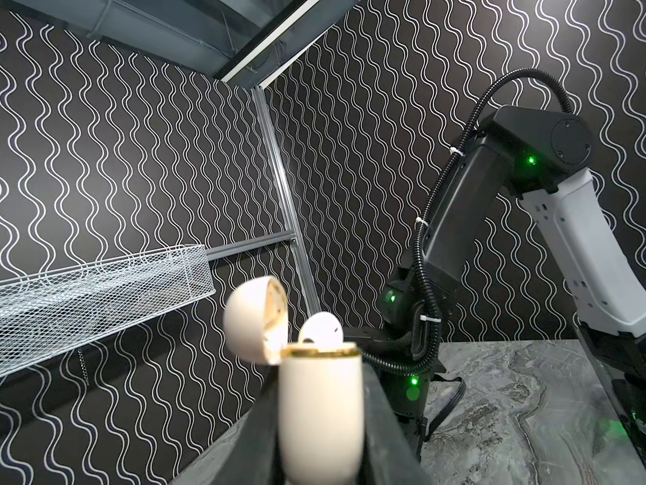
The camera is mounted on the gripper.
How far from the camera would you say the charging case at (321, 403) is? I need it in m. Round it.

0.06 m

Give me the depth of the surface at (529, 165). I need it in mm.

331 mm

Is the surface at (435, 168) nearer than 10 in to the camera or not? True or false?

false

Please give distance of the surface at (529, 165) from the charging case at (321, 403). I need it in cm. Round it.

39 cm

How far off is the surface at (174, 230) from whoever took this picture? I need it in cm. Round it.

70 cm

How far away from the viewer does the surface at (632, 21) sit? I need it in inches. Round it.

19 in

